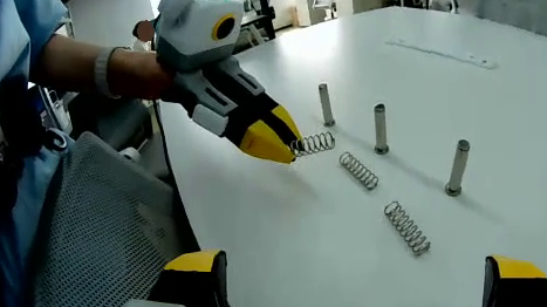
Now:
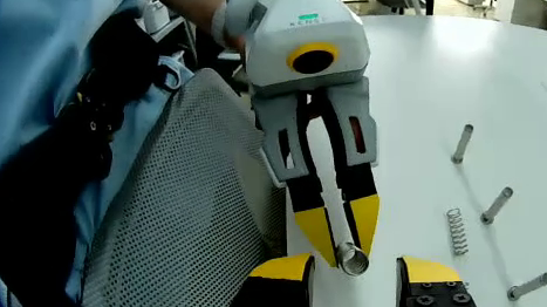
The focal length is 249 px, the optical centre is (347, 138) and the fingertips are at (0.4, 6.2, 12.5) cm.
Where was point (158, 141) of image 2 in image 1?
[59, 198]
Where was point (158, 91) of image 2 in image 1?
[49, 152]
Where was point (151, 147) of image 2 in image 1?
[54, 204]
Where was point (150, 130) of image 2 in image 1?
[49, 185]
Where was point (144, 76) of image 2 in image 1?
[35, 137]
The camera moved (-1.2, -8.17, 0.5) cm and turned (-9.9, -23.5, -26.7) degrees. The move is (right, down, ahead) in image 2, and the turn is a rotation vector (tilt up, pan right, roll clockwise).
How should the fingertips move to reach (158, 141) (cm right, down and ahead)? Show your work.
Match in image 1: (59, 198)
Lens distortion: too large to triangulate
Depth by eye ≈ 18.4 cm
Right of the camera ≈ -17.7 cm
Down from the camera ≈ 0.2 cm
Offset = (right, down, depth) − fingertips = (-17.7, 0.2, 18.4) − (0.4, 6.2, 12.5) = (-18.1, -6.0, 5.9) cm
Between the fingers? no
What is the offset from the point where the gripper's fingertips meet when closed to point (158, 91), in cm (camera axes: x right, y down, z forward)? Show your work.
Match in image 1: (49, 152)
Lens distortion: too large to triangulate
Depth by eye ≈ 18.0 cm
Right of the camera ≈ -17.6 cm
Down from the camera ≈ -4.3 cm
Offset = (right, down, depth) − fingertips = (-17.6, -4.3, 18.0) − (0.4, 6.2, 12.5) = (-18.0, -10.5, 5.5) cm
Between the fingers? no
